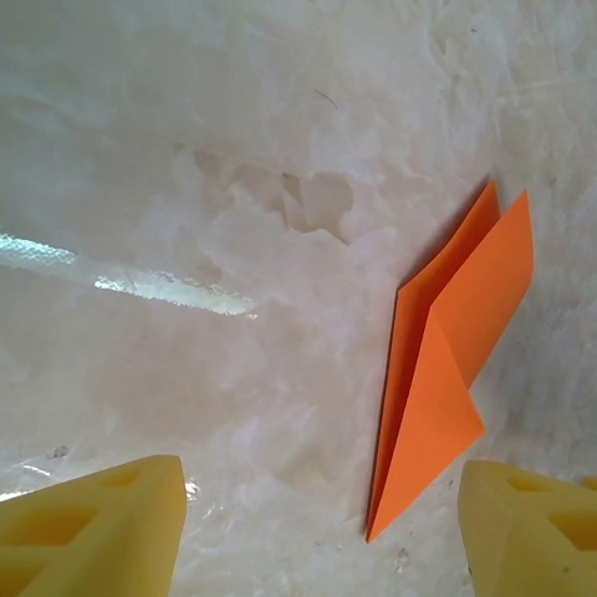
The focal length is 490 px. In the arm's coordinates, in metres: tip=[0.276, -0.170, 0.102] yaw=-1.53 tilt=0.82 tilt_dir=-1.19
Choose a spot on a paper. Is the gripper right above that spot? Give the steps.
Paper: at (445, 374)
Where the gripper would land: (123, 366)
Offset right in the picture ≈ 0.175 m
Offset up in the picture ≈ -0.045 m
Picture right, in the arm's axes = (cos(yaw), sin(yaw)) = (cos(-1.53), sin(-1.53)) = (0.041, -0.999)
Picture up, in the arm's axes = (-sin(yaw), cos(yaw)) = (0.999, 0.041)
Move = offset right · picture right + offset up · picture up = 0.175 · (0.041, -0.999) + (-0.045) · (0.999, 0.041) = (-0.038, -0.177) m
Goal = tip + move = (0.276, -0.170) + (-0.038, -0.177) = (0.238, -0.347) m
Length of the move = √((-0.038)² + (-0.177)²) = 0.181 m
Lined up (within 0.02 m)? 0.181 ≥ 0.02, so no
